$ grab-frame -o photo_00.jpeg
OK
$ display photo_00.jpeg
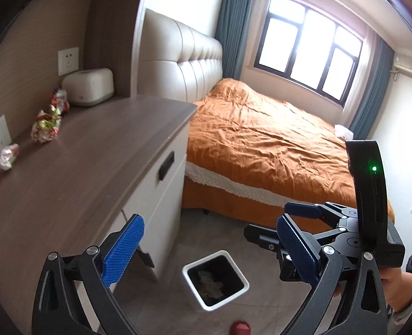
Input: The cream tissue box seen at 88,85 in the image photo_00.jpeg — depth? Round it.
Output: That's 30 centimeters.
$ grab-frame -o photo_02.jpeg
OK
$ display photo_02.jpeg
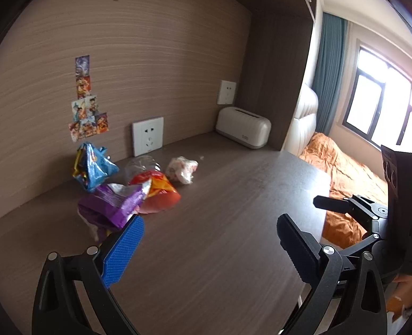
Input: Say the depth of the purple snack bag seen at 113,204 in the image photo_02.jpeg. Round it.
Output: I'd estimate 16 centimeters.
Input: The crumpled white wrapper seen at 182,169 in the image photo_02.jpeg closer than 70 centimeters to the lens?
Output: Yes
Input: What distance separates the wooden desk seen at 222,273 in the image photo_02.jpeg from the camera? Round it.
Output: Its depth is about 18 centimeters.
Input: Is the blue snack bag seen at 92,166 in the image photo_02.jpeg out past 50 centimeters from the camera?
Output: No
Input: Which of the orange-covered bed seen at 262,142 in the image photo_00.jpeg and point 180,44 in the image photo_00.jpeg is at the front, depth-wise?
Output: That would be point 180,44 in the image photo_00.jpeg.
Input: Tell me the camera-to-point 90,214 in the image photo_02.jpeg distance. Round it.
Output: 16 centimeters, roughly.
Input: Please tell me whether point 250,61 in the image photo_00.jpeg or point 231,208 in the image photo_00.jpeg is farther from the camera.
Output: Point 250,61 in the image photo_00.jpeg, by depth.
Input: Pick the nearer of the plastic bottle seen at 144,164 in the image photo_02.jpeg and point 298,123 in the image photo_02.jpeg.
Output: That would be the plastic bottle seen at 144,164 in the image photo_02.jpeg.
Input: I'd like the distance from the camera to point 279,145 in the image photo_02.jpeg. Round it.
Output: I'd estimate 53 centimeters.
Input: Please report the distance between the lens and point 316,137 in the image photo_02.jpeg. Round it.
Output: Point 316,137 in the image photo_02.jpeg sits about 154 centimeters away.
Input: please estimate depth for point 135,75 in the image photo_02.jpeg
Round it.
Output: About 28 centimeters from the camera.
